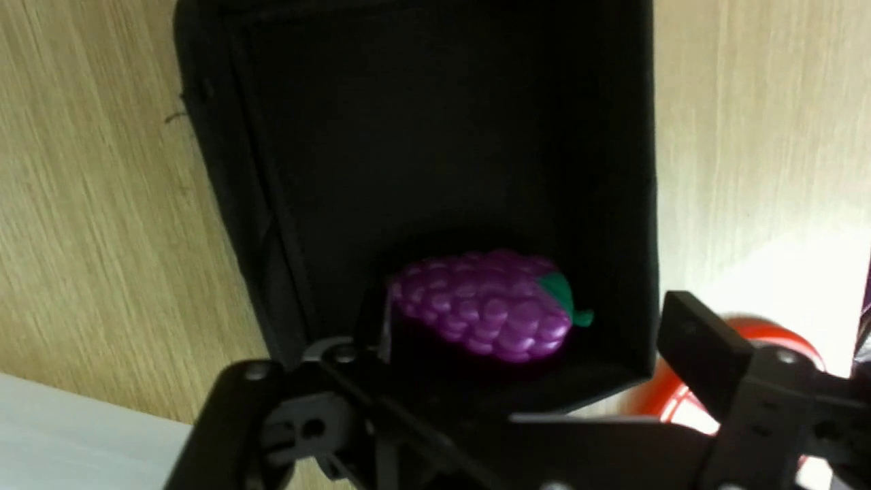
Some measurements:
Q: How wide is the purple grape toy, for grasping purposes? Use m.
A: Looks like 0.044 m.
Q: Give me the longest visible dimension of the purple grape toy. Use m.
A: Somewhere around 0.091 m.
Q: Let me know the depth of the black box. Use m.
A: Roughly 0.211 m from the viewpoint.
